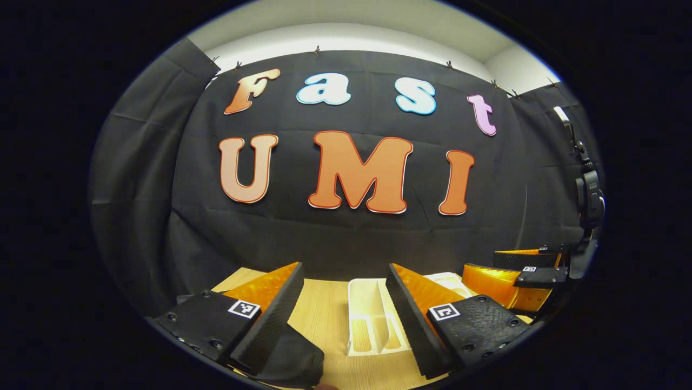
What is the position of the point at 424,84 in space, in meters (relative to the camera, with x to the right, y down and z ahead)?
(0.351, -0.573, 0.541)

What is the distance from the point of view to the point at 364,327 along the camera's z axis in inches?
15.57

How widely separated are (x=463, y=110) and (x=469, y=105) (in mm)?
71

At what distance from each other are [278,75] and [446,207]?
98.7 centimetres

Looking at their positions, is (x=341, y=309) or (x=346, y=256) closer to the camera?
(x=341, y=309)

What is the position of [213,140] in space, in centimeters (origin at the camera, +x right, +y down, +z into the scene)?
(-61.3, -31.3, 59.1)

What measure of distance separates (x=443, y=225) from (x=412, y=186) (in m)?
0.24

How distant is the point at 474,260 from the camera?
2.127 feet

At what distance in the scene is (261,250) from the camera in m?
0.67

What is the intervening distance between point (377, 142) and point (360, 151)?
0.07m

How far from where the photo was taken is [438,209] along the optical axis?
61.4 cm

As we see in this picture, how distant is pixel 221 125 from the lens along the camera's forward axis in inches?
23.05

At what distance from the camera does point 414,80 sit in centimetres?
54.0

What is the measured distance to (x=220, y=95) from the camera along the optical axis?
1.849 feet

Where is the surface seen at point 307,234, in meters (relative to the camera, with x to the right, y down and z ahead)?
(-0.146, 0.154, 0.650)

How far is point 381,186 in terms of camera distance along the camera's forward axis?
1.942ft

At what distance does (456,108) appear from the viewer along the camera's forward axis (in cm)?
54.9

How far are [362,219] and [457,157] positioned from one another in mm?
483

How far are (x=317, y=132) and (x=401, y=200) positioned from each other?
0.41m
